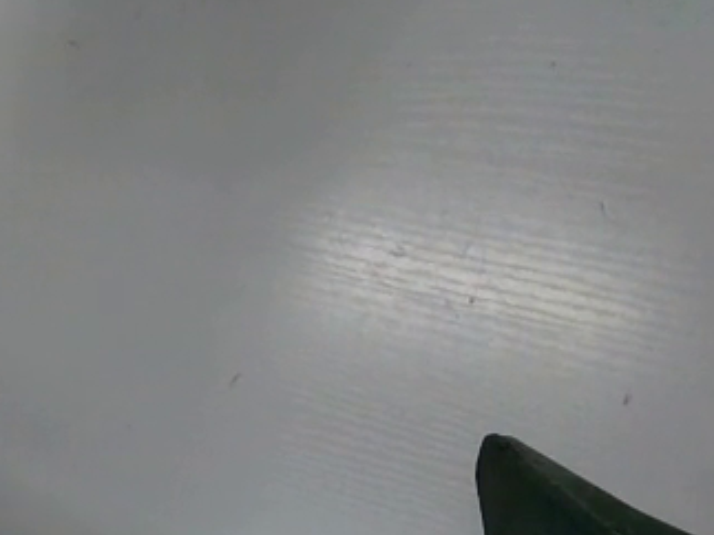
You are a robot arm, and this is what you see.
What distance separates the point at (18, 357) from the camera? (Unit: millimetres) around 392 mm
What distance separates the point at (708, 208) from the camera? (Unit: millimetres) around 277 mm
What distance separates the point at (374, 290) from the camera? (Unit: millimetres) around 319 mm
